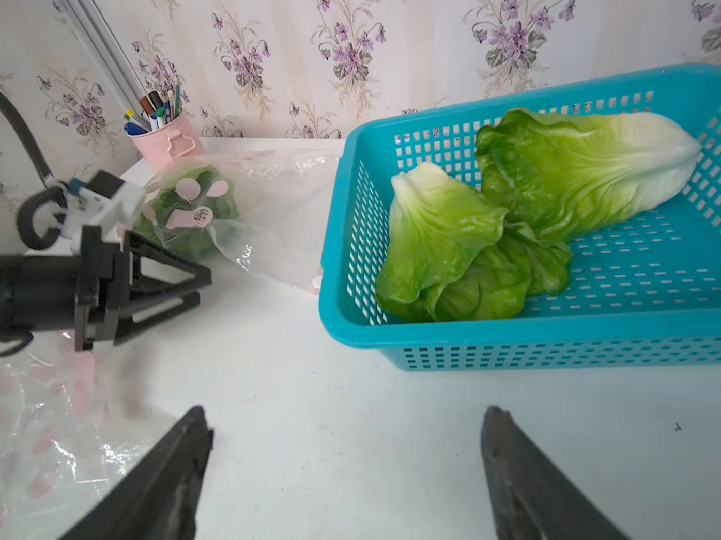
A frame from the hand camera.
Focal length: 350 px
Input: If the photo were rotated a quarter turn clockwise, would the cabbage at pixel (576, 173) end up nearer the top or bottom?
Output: bottom
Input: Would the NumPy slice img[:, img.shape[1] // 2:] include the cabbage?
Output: yes
